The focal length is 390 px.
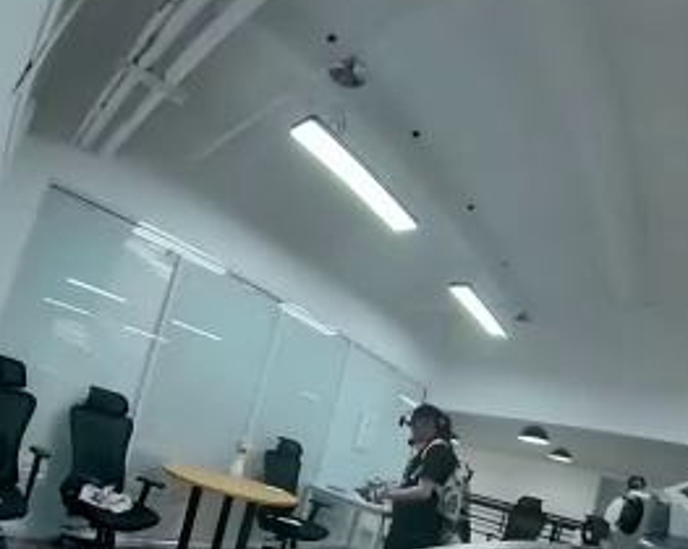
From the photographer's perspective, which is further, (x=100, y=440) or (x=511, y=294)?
(x=511, y=294)

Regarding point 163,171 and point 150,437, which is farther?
point 163,171

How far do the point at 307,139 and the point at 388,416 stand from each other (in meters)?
3.48

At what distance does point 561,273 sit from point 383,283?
2101mm

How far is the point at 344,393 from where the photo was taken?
4.16 m

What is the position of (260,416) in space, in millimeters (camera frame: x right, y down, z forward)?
(-701, 1220, 3229)

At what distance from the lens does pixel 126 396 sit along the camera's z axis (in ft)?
7.69

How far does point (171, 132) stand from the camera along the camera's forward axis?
3006 mm

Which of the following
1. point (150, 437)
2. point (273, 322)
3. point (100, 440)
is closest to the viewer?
point (100, 440)

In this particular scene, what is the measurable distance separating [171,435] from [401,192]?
2.90 meters

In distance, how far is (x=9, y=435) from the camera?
1.51 m

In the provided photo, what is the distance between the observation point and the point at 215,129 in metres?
3.16

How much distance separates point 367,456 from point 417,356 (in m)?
1.73

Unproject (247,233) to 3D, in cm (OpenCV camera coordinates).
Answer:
(-82.5, -37.6, 350.6)

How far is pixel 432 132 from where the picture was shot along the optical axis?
346.2cm

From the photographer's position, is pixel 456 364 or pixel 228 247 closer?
pixel 228 247

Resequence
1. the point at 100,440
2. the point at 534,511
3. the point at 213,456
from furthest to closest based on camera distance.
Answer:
the point at 534,511, the point at 213,456, the point at 100,440

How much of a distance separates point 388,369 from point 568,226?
2522 millimetres

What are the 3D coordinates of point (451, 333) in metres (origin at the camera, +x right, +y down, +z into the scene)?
(1.495, 0.763, 5.622)

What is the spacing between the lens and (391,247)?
15.027 feet

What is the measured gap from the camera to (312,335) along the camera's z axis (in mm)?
3945

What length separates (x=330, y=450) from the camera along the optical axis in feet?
12.63

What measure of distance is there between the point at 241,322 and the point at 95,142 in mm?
1803
